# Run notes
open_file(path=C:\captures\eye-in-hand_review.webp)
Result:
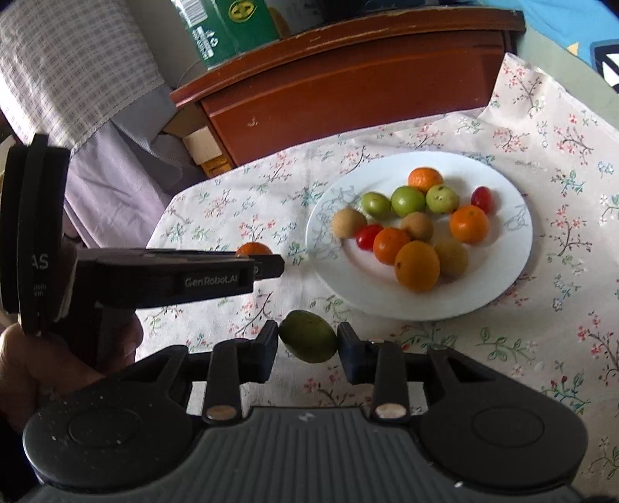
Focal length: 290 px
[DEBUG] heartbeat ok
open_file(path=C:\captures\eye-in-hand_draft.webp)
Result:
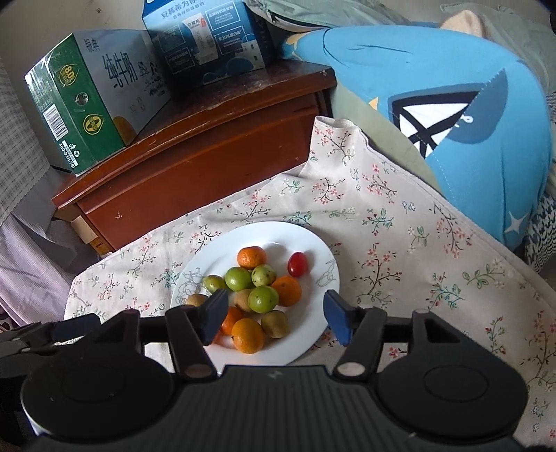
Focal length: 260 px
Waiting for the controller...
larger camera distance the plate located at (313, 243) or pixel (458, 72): the plate located at (313, 243)
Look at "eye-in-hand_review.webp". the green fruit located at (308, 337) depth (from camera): 5.1 inches
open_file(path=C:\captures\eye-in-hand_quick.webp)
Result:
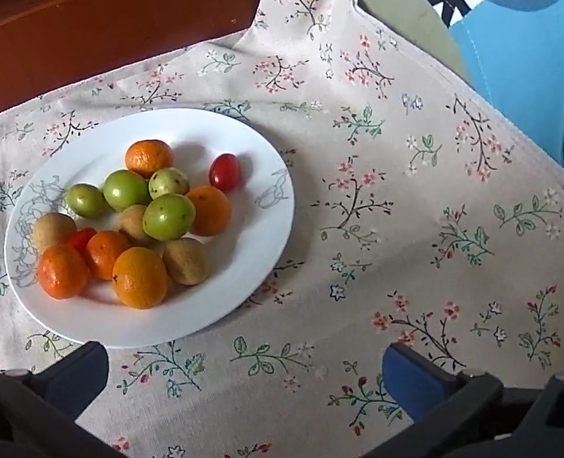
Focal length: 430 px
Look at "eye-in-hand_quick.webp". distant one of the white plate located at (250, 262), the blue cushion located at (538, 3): the white plate
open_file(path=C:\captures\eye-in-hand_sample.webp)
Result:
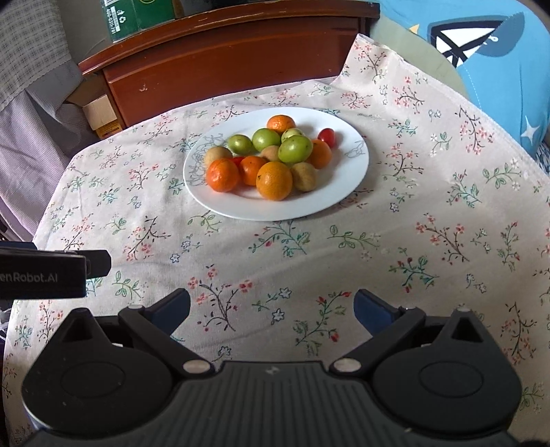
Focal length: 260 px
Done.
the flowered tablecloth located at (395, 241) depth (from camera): 7.8 inches
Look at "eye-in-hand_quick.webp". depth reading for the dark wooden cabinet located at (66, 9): 12.1 inches
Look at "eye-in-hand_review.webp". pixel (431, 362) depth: 3.1 inches
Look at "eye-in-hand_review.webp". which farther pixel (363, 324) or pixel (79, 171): pixel (79, 171)
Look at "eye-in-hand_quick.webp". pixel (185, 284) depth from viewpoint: 9.4 inches
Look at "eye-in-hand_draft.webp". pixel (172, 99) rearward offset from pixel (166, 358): 9.2 inches
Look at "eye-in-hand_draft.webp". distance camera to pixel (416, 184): 8.9 inches
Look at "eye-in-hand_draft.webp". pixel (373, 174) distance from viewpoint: 11.4 inches
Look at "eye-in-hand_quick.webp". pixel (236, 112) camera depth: 13.4 inches
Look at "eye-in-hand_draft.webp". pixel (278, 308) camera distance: 10.5 inches
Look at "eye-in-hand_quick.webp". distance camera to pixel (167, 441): 7.7 inches
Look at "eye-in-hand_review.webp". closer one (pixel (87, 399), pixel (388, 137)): pixel (87, 399)
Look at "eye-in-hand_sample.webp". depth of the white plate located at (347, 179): 9.2 inches
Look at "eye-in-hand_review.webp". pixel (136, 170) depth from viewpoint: 19.6 inches
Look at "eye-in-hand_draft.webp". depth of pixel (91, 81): 9.0 inches
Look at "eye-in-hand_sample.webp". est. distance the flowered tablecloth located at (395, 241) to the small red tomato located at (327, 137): 5.4 inches
